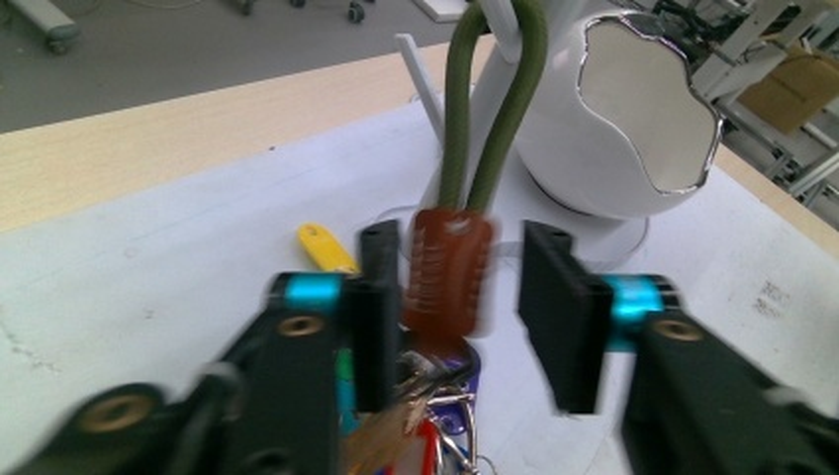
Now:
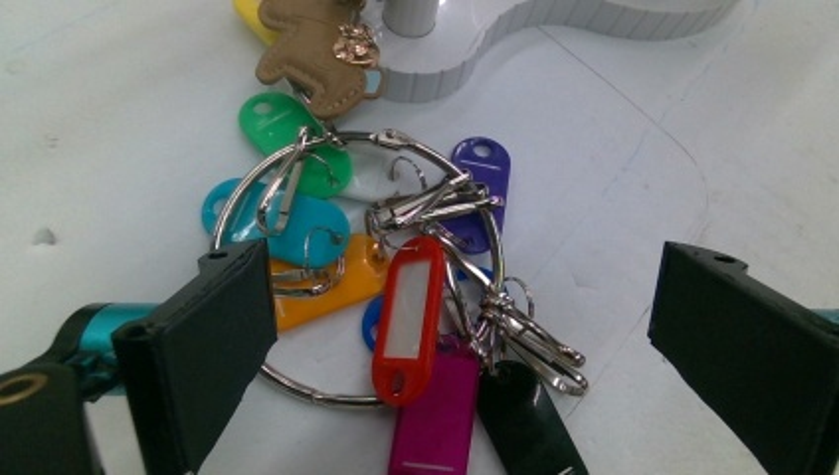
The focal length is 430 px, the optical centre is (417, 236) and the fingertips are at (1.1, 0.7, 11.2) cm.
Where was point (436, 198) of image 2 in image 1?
[434, 389]
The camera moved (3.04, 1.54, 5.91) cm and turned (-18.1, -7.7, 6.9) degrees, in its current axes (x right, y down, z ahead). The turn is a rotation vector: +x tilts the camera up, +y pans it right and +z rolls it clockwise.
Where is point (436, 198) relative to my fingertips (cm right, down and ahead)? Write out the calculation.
Match in image 1: (434, 389)
Lens distortion: small
Without the rotation = (434, 389) rotated by (18.1, 7.7, -6.9) degrees = (500, 242)
Parallax in x = 500 − 436 = 64 px
Pixels from centre = 500 − 417 = 83 px
Depth = (focal length × move right − pixels from centre × move ahead) / parallax = (430 × 3.04 − 83 × 5.91) / 64 = (1307.2 − 490.53) / 64 = 816.67 / 64 = 12.8 cm
Right of the camera = (x − centre x) × depth / focal length = (436 − 417) × 12.8 / 430 = 0.6 cm
Down from the camera = (y − centre y) × depth / focal length = (198 − 236) × 12.8 / 430 = -1.1 cm
Offset = (right, down, depth) − fingertips = (0.6, -1.1, 12.8) − (1.1, 0.7, 11.2) = (-0.5, -1.8, 1.6) cm
Between the fingers? no
